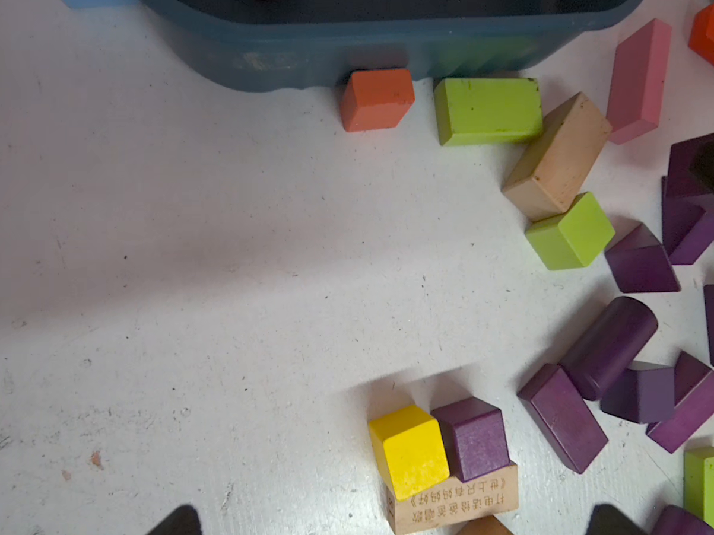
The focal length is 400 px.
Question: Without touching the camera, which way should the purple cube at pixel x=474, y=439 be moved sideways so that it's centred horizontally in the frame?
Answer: left

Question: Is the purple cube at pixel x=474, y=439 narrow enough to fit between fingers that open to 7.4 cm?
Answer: Yes

